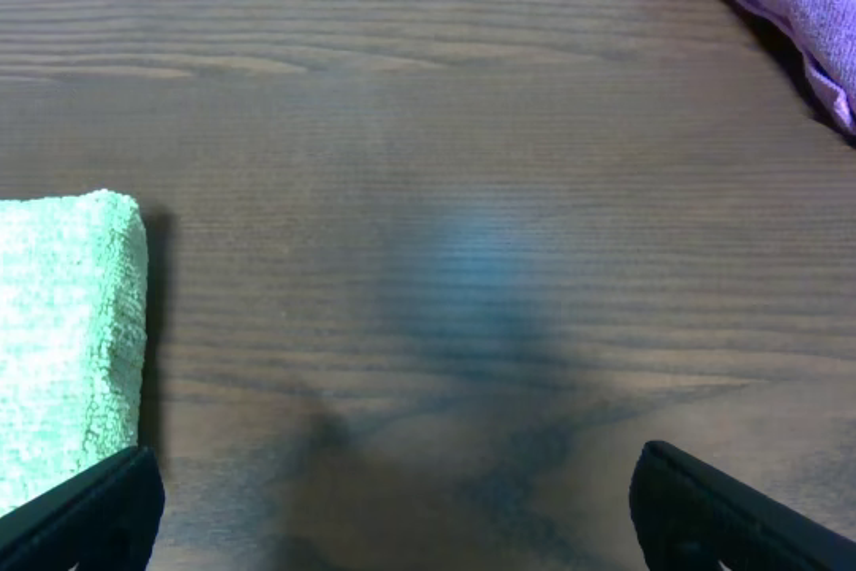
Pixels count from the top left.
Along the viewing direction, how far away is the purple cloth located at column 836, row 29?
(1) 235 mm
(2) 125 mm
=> 1
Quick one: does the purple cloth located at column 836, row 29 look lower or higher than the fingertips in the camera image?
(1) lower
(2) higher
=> 2
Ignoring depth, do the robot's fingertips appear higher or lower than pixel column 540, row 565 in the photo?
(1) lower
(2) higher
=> 2
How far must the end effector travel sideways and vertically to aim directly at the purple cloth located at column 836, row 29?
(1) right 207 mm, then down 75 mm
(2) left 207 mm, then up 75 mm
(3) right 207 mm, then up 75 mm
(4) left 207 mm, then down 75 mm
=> 3
